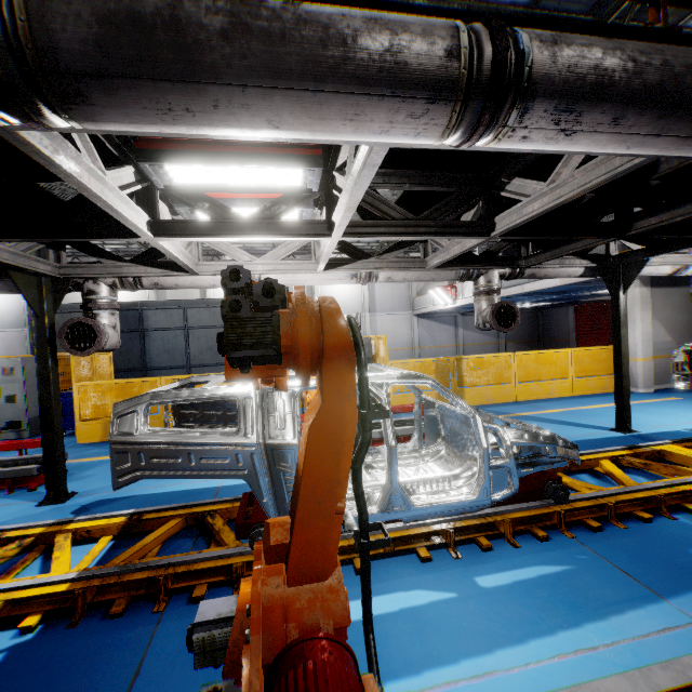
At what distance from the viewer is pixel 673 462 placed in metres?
5.30

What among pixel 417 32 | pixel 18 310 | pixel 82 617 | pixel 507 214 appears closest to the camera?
pixel 417 32

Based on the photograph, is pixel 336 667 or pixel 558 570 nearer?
pixel 336 667

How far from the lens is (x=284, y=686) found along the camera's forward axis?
1021 mm

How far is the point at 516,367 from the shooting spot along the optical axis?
10570mm

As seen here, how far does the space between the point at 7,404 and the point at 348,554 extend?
10868mm

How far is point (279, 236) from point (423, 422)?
131 inches

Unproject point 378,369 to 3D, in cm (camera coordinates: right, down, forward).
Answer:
(40, 28, 417)

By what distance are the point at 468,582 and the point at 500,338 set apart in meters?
30.1

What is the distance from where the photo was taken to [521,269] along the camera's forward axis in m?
6.83

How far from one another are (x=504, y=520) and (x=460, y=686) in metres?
1.79

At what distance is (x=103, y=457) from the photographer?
7.27 metres

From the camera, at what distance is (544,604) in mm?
2783

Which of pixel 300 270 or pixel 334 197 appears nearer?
pixel 334 197

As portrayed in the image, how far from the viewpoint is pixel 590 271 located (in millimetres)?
7160

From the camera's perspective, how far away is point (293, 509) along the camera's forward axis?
1404 millimetres

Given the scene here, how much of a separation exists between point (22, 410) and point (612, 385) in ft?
57.4

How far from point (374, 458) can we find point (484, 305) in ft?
12.4

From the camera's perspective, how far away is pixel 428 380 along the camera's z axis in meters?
3.52

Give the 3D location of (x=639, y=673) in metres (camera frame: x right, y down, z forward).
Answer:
(1.55, 1.72, 1.82)

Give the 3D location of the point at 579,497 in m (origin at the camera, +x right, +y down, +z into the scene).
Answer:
(2.66, 1.73, 3.95)

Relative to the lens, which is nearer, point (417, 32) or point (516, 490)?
point (417, 32)

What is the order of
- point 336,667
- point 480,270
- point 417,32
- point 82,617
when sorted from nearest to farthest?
point 336,667 < point 417,32 < point 82,617 < point 480,270
